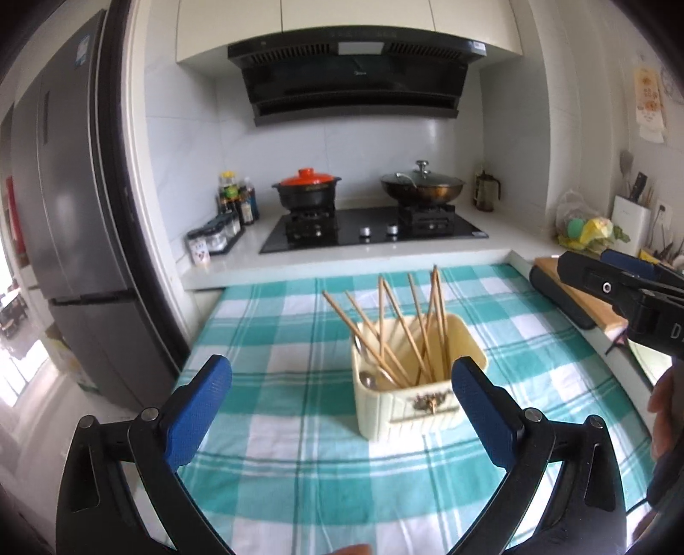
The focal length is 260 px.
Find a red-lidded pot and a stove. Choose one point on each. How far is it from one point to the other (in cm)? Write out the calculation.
Red-lidded pot: at (310, 189), depth ≈ 83.5 cm
Stove: at (293, 228), depth ≈ 89.8 cm
Offset in the image plane ≈ 13.4 cm
Depth offset = 89.8 - 83.5 = 6.3 cm
Distance = √(offset in the image plane² + depth offset²) = √(13.4² + 6.3²) = 14.8 cm
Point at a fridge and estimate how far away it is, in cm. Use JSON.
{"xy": [119, 286], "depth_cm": 65.0}
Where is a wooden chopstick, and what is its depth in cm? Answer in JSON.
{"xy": [390, 353], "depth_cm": 35.6}
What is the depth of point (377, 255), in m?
0.72
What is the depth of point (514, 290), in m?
0.60
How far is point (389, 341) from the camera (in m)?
0.38
